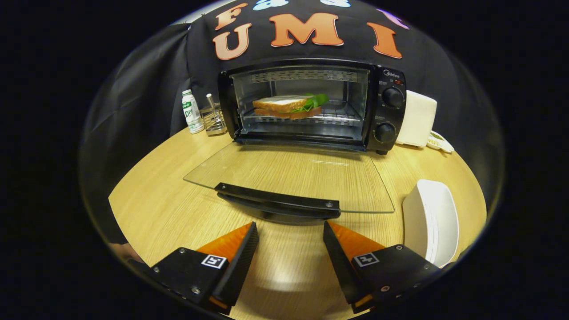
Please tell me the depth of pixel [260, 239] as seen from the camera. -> 5.9 inches.
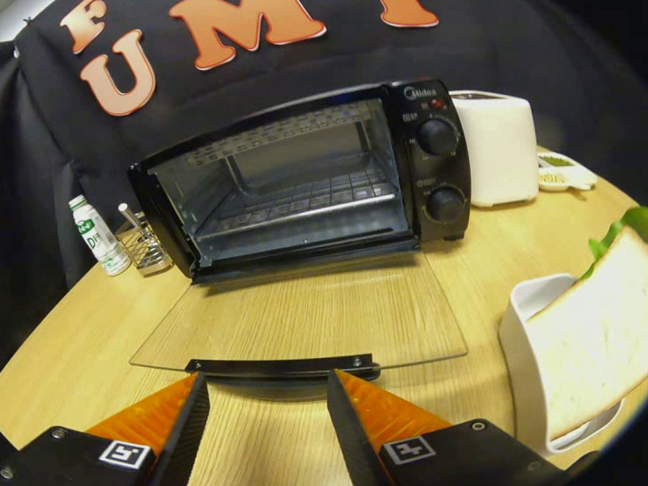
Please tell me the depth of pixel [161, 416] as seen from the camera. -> 3.3 inches.
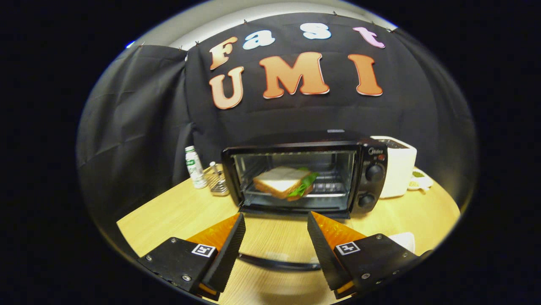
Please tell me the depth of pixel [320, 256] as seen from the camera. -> 3.2 inches.
